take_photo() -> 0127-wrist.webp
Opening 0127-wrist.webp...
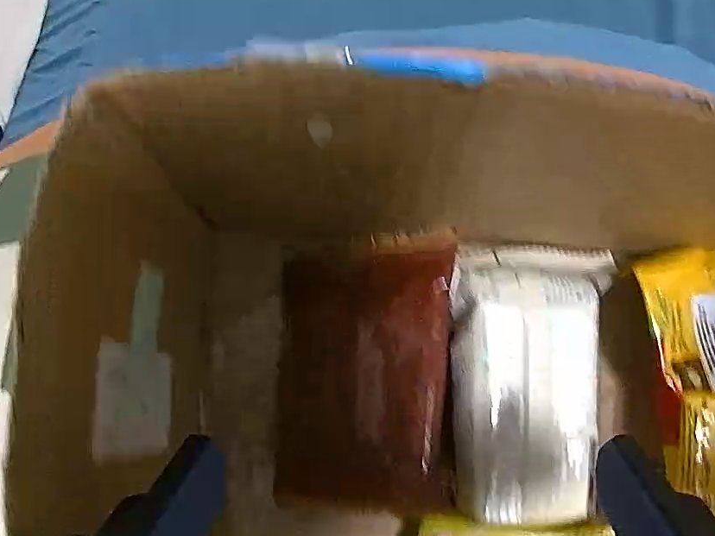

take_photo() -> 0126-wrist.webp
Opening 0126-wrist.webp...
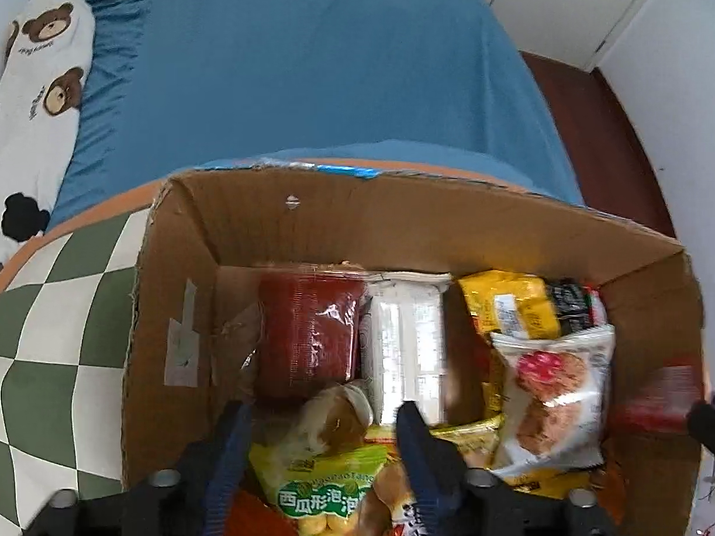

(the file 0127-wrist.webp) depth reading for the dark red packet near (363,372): 0.159 m
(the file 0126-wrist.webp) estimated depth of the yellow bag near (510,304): 0.204 m
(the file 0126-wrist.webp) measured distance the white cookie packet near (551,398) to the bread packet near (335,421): 0.111 m
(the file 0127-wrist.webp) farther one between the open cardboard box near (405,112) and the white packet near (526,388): the white packet
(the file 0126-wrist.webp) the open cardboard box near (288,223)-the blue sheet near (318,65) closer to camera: the open cardboard box
